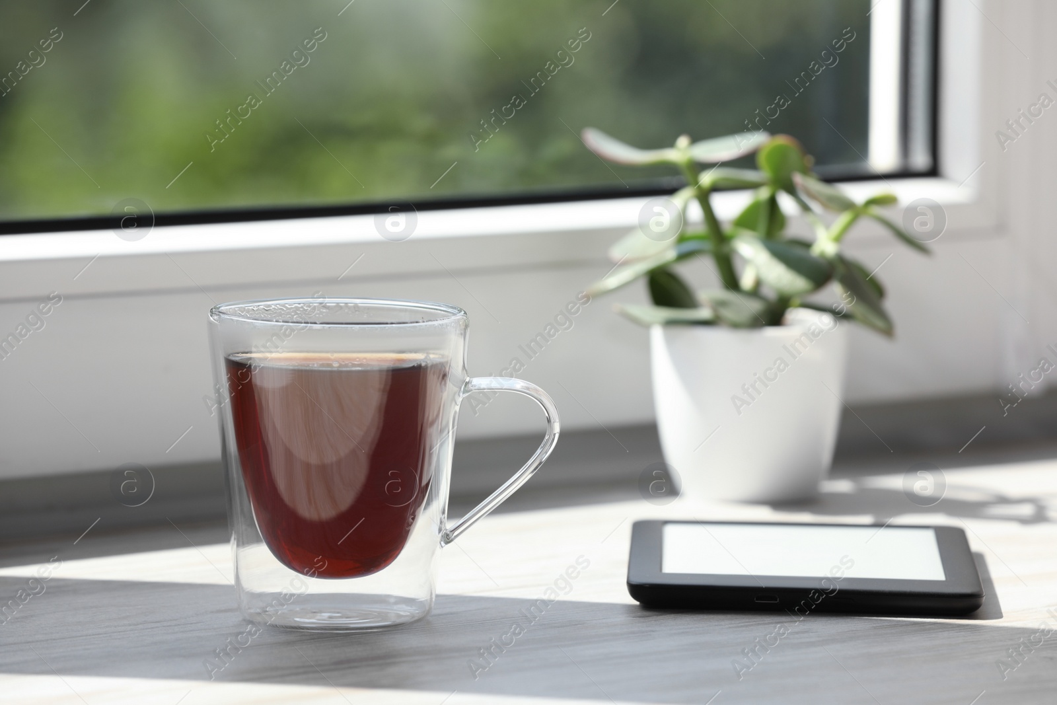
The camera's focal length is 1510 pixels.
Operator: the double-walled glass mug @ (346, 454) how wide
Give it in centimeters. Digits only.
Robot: 9.9
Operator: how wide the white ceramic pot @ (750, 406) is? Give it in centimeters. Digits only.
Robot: 7.3
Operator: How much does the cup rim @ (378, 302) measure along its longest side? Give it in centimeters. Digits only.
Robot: 8.0
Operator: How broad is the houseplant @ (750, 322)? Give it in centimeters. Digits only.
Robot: 11.5
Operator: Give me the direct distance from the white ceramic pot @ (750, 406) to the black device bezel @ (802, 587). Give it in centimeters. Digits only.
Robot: 12.8
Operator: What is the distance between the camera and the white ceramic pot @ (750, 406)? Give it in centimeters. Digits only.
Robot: 58.9
